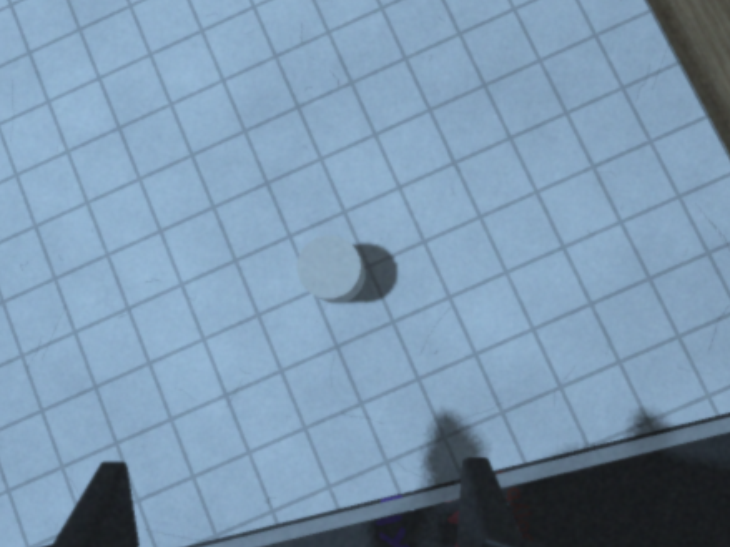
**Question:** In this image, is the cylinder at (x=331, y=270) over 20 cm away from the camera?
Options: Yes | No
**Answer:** Yes

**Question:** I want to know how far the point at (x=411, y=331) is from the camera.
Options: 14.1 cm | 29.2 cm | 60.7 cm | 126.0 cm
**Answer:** 29.2 cm

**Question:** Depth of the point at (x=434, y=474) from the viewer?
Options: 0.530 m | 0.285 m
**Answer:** 0.285 m

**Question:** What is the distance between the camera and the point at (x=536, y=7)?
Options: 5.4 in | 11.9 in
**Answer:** 11.9 in

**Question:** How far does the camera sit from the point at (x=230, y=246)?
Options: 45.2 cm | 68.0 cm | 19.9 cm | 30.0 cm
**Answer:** 30.0 cm

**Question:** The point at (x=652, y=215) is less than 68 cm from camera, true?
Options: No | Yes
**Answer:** Yes

